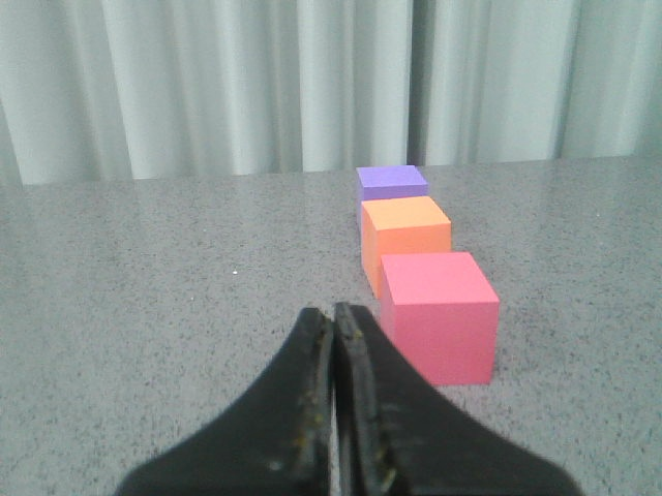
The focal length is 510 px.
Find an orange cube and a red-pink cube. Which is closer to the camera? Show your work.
Orange cube: at (412, 224), depth ≈ 38.4 cm
Red-pink cube: at (440, 302), depth ≈ 28.7 cm
Compare the depths: 28.7 < 38.4
Answer: red-pink cube
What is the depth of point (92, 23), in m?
0.632
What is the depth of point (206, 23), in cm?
63.7
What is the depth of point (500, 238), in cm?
49.7
